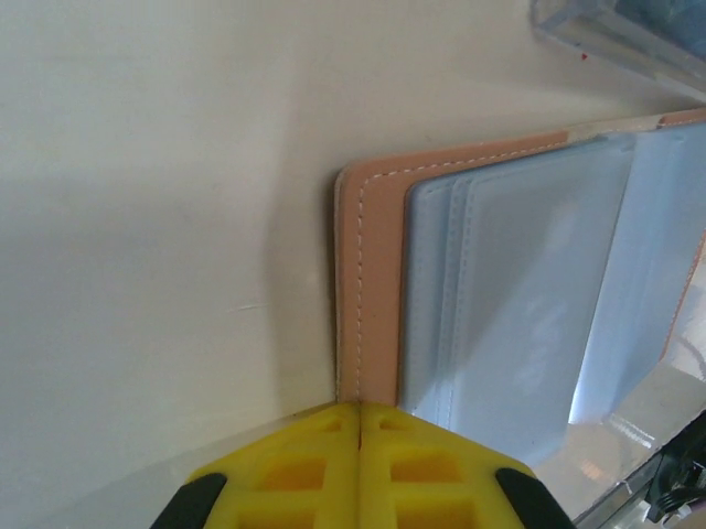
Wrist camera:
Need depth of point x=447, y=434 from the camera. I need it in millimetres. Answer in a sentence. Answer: From the lens, point x=447, y=434 is about 75mm away.
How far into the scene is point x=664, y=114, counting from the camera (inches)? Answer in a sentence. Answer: The distance from the camera to point x=664, y=114 is 5in.
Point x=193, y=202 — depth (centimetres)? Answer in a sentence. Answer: The estimated depth of point x=193, y=202 from the camera is 6cm.
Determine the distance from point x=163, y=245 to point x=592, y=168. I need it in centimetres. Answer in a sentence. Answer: The 3D distance between point x=163, y=245 and point x=592, y=168 comes to 9cm.
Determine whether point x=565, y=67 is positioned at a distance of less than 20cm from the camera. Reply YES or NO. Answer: YES.
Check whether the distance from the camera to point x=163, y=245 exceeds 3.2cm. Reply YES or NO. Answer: YES.
